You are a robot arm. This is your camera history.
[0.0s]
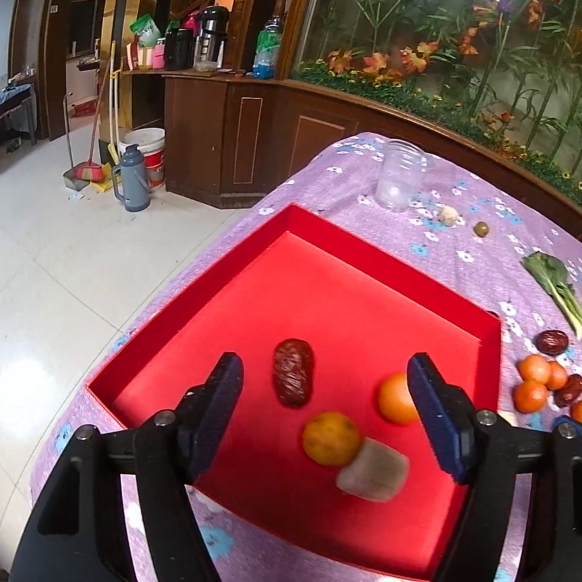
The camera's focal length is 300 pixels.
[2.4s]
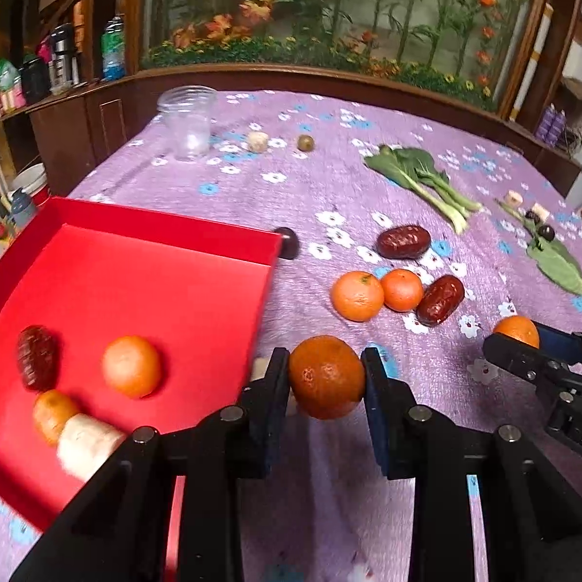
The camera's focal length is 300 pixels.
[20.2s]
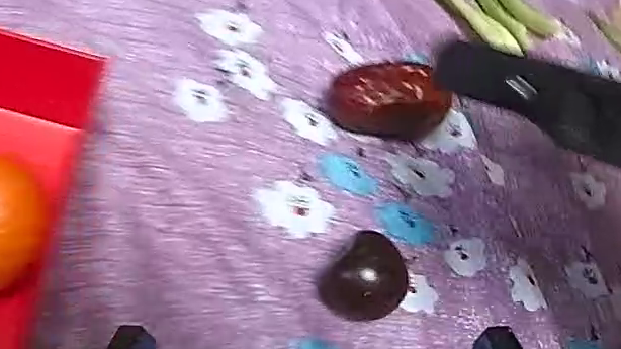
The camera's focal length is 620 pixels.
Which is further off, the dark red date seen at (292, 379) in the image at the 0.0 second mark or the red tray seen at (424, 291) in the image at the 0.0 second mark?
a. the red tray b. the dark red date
a
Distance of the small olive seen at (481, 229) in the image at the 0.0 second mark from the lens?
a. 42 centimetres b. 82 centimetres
a
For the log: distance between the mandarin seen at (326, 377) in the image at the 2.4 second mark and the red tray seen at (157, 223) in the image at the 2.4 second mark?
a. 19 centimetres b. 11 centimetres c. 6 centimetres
a
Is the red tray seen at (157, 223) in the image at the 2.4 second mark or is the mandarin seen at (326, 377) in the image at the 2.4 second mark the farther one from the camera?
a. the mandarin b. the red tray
b
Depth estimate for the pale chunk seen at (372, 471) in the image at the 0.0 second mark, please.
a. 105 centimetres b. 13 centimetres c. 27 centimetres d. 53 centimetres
b
